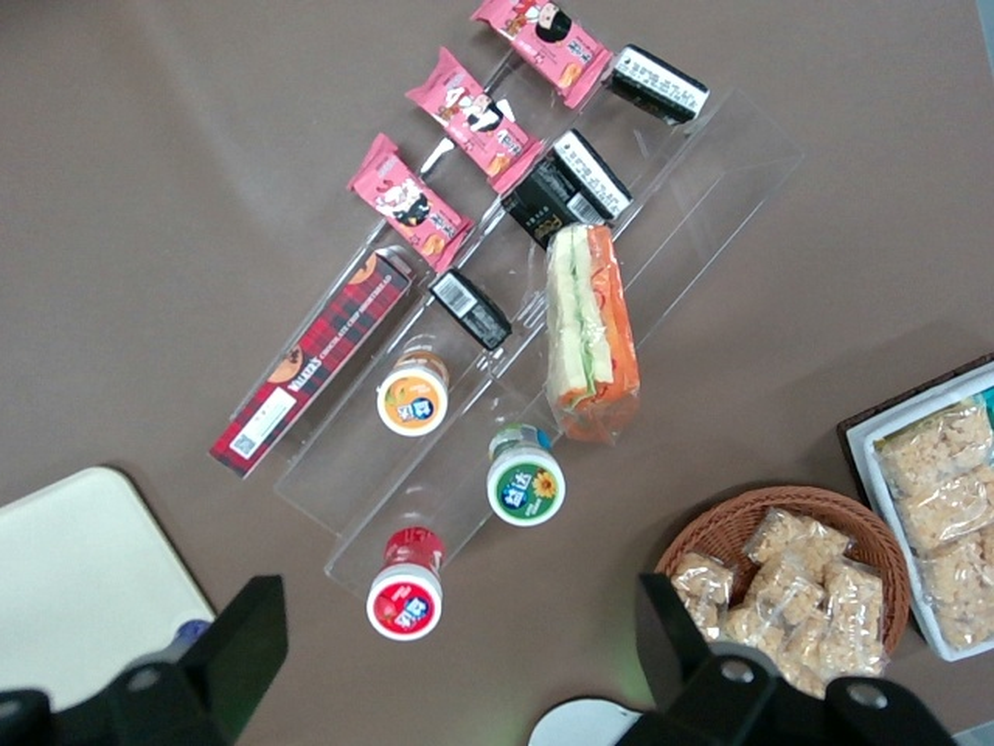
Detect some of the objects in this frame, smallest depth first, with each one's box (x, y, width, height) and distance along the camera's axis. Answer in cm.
1. packaged sandwich: [547, 225, 93, 218], 38.2 cm
2. black small box: [607, 45, 103, 79], 45.2 cm
3. black small box: [502, 131, 130, 116], 47.1 cm
4. black small box: [430, 269, 81, 82], 48.3 cm
5. red plaid biscuit box: [210, 253, 202, 224], 50.9 cm
6. pink snack packet: [472, 0, 140, 107], 51.1 cm
7. pink snack packet: [407, 48, 133, 146], 51.7 cm
8. pink snack packet: [348, 134, 124, 140], 53.0 cm
9. clear acrylic display stand: [276, 58, 525, 540], 60.3 cm
10. brown wicker basket: [655, 486, 255, 168], 64.7 cm
11. white plastic board: [0, 468, 214, 244], 67.6 cm

